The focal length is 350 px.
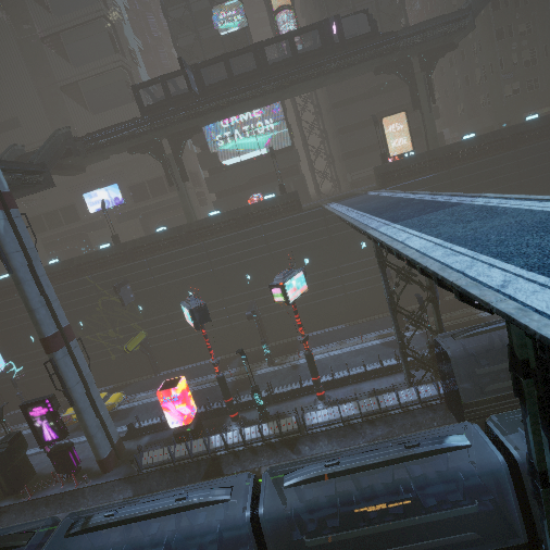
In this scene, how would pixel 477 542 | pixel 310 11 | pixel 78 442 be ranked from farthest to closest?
pixel 310 11 > pixel 78 442 > pixel 477 542

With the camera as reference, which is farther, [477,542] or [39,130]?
[39,130]

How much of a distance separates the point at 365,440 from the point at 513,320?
18891mm

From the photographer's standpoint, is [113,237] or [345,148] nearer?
[113,237]

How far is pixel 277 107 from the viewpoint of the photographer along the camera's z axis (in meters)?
40.1

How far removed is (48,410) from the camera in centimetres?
2384

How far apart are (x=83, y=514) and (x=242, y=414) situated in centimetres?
1094

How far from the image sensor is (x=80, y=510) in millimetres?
22042

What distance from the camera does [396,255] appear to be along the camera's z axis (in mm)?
13910

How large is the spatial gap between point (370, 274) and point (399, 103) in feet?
71.8

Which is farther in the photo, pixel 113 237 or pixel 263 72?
pixel 113 237

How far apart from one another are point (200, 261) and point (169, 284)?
4.05m

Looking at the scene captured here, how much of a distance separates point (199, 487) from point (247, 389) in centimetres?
889

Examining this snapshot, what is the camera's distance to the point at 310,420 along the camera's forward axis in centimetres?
2218

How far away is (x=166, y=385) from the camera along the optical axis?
23921 mm

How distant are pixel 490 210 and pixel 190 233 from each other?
28.2 metres

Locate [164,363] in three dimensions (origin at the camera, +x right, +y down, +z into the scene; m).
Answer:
(-11.70, 9.36, 37.56)

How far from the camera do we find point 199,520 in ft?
44.8

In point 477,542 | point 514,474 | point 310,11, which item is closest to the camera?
point 514,474

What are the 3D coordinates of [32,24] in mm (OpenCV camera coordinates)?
(-30698, -31752, 43399)

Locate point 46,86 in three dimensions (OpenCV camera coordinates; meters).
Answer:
(-29.89, -24.73, 45.14)

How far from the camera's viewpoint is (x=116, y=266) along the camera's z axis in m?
35.4

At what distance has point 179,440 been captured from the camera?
2409 cm
